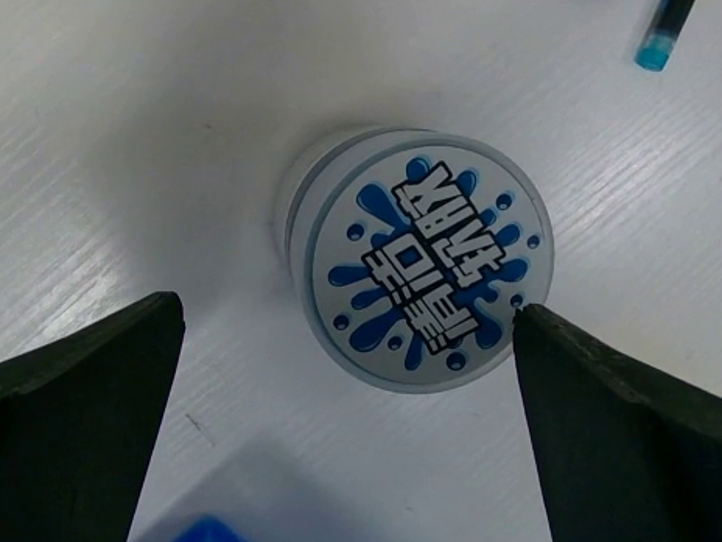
Input: For this image, determine the depth of the spot at (621, 524). Report lengths in mm. Format: JSON
Output: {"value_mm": 87}
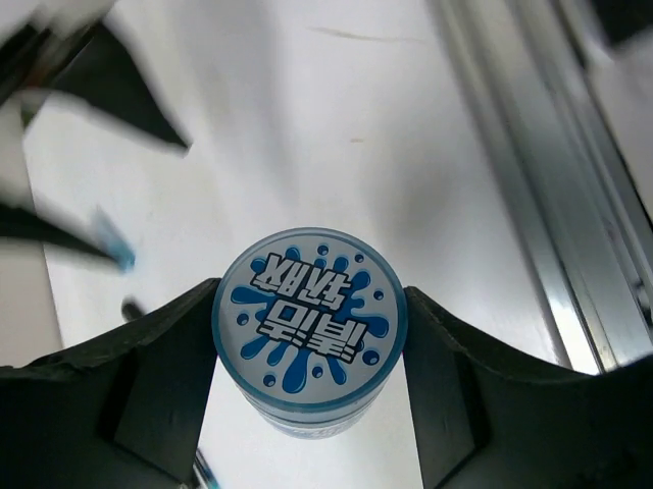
Input: For this image, determine the depth of the spot at (483, 54). Report lengths in mm. Format: JSON
Output: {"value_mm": 239}
